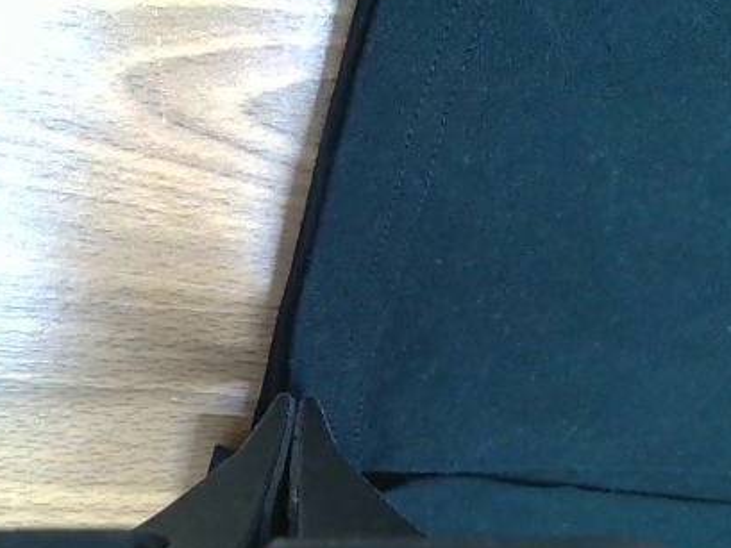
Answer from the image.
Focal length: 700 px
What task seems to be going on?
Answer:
Handling or folding cloth
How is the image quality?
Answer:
Slightly soft and grainy, with a bright upper left
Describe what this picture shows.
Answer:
A dark blue piece of fabric with stitched seams lies on a light wood-grain surface, with the dark tips of a gripper at the bottom edge.
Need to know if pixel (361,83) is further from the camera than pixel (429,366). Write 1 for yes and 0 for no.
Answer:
0
